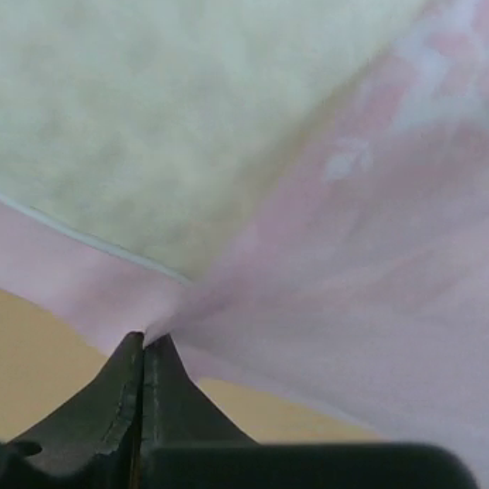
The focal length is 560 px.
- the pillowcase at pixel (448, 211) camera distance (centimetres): 19.5
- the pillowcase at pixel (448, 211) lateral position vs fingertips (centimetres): 10.4 to the right
